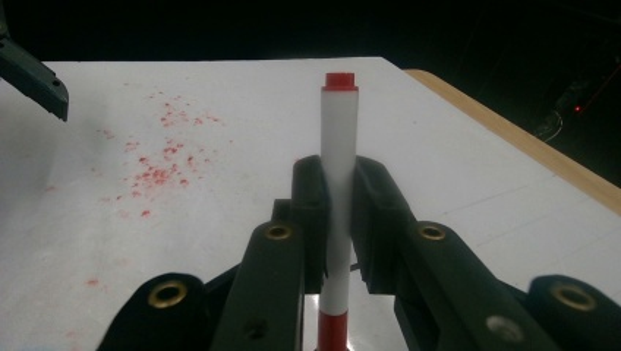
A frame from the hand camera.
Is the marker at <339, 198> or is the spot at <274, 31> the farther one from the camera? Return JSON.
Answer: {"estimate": "spot at <274, 31>"}
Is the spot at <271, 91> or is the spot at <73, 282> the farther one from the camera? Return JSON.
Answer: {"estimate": "spot at <271, 91>"}
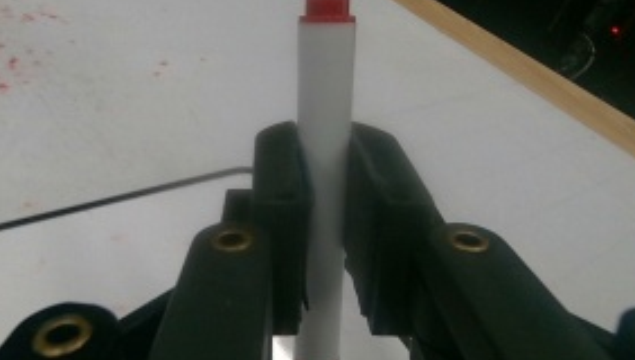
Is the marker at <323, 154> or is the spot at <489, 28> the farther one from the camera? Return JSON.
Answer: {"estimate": "spot at <489, 28>"}
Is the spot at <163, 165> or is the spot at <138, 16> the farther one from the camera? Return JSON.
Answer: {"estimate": "spot at <138, 16>"}
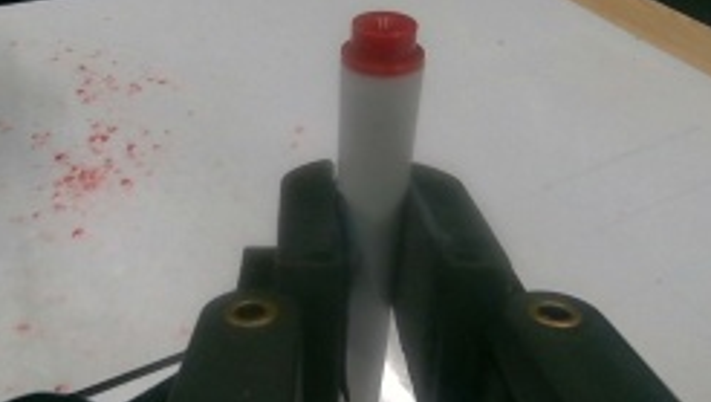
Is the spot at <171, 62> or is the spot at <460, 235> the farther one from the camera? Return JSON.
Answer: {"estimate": "spot at <171, 62>"}
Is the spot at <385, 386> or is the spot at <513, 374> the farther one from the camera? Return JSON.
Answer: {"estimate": "spot at <385, 386>"}
